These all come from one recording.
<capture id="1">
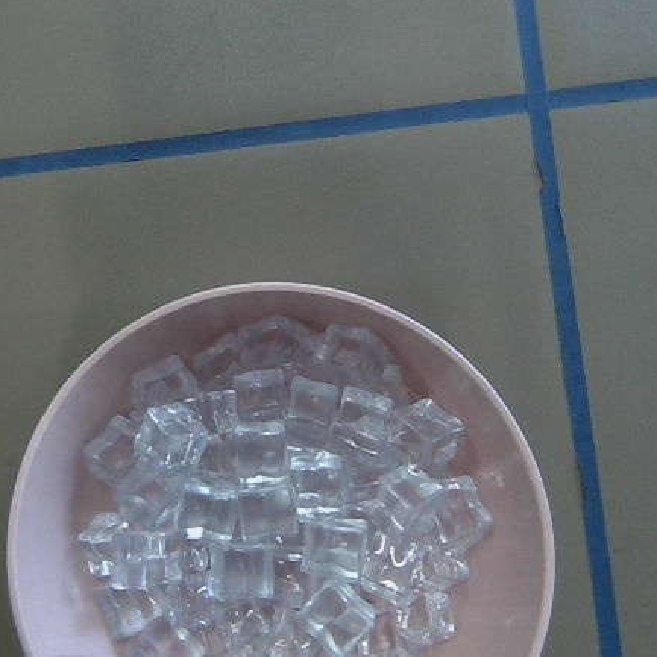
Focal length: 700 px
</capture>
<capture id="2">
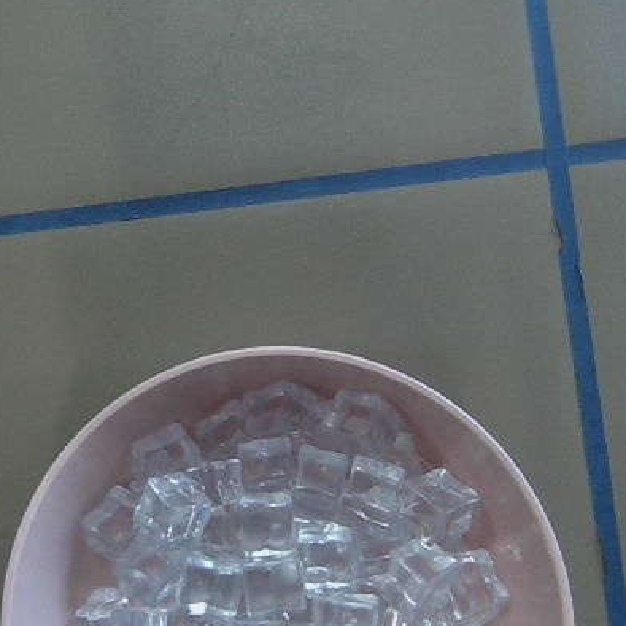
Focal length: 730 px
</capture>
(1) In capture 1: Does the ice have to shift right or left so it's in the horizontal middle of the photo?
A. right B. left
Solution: A.
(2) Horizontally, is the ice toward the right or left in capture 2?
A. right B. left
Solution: B.
